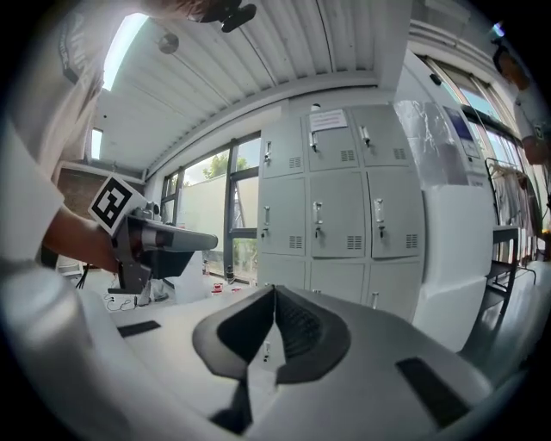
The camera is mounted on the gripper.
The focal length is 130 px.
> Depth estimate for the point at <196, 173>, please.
237.0 cm.
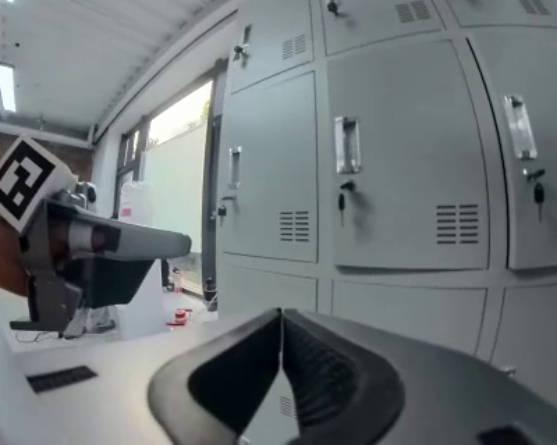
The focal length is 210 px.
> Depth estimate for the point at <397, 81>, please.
30.3 cm.
